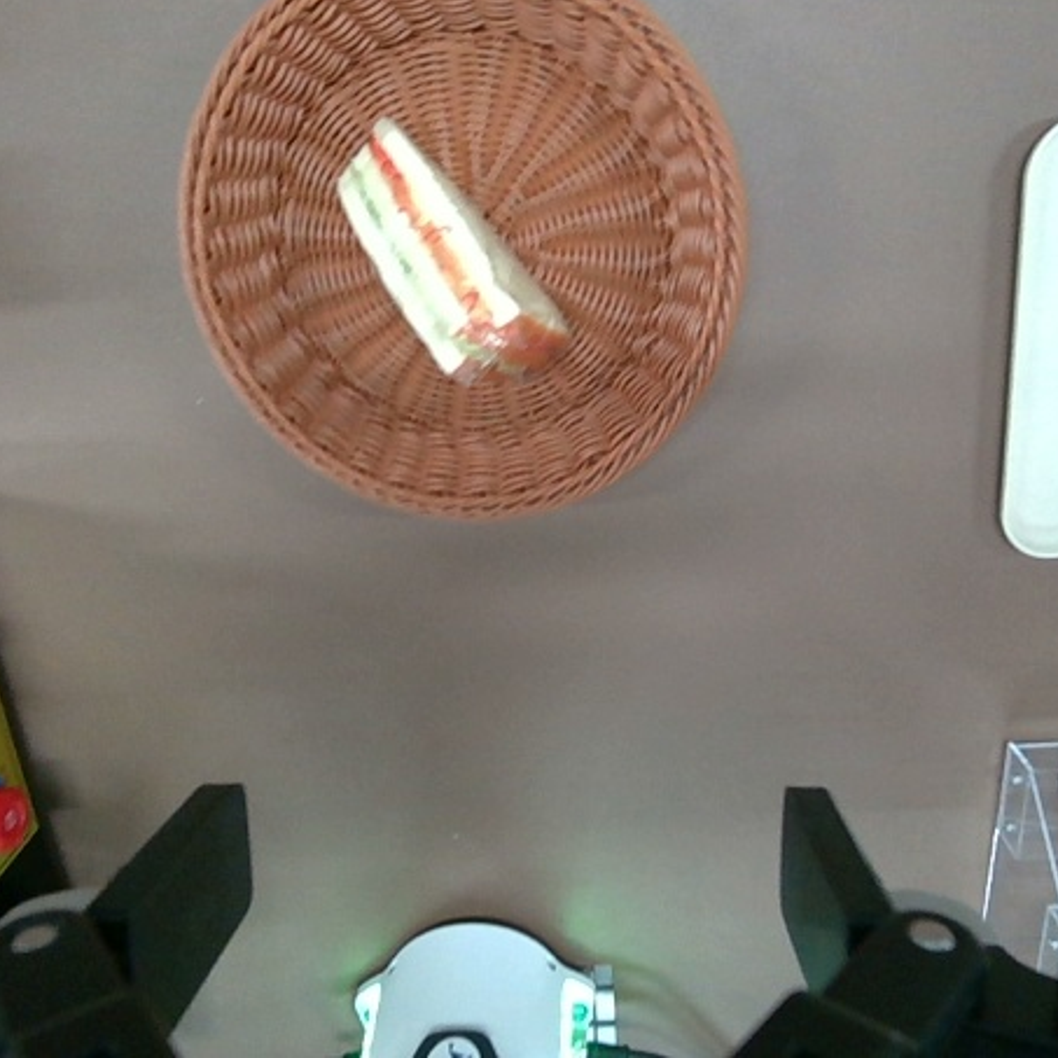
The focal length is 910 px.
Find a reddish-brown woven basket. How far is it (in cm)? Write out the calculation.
Position in the image: (540, 82)
Opposite edges: (183, 227), (743, 227)
Size in pixels = 743 - 183 = 560 px
True size: about 28.7 cm
Distance from the camera = focal length * true size / size in pixels = 910 * 28.7 / 560 = 46.6 cm
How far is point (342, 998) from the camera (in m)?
0.72
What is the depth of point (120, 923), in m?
0.11
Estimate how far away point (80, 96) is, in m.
0.49
